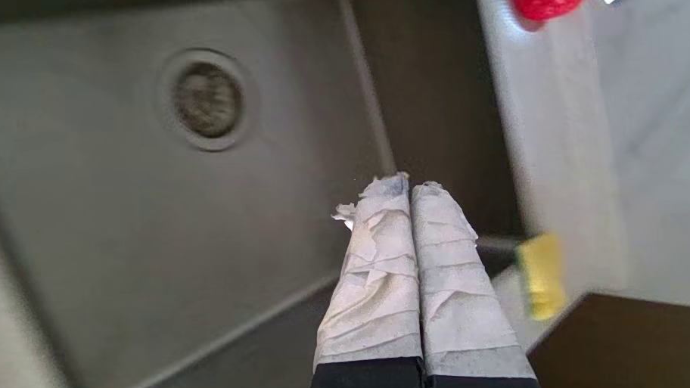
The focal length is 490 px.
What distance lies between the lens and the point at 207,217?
1.821 ft

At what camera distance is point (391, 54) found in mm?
637

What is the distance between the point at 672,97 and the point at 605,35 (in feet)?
0.33

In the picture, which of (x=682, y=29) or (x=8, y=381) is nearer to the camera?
(x=8, y=381)

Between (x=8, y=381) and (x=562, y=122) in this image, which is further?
(x=562, y=122)

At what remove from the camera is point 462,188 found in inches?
25.08

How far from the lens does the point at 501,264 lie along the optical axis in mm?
551

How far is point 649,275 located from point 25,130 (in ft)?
2.38

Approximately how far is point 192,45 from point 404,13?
252mm

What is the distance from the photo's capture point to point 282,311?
61.1 cm

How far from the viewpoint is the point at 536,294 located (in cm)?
56.6

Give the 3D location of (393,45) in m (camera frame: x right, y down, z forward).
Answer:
(0.062, -0.187, 0.630)

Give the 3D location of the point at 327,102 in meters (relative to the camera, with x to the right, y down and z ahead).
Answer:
(-0.022, -0.119, 0.651)

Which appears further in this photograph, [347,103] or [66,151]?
[347,103]

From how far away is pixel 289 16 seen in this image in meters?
0.61

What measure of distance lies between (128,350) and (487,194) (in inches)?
17.70

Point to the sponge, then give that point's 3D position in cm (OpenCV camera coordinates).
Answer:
(541, 274), at (23.3, 9.6, 56.8)

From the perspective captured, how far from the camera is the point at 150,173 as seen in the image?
511mm
